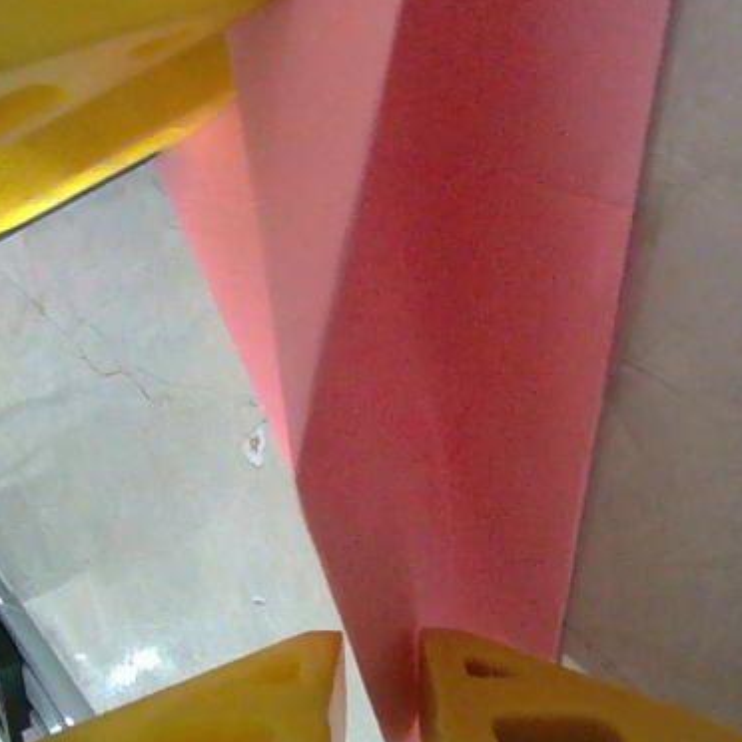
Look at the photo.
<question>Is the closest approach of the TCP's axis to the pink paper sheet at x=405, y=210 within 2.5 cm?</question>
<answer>No.</answer>
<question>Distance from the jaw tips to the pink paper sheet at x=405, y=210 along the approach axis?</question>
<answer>1.9 cm.</answer>
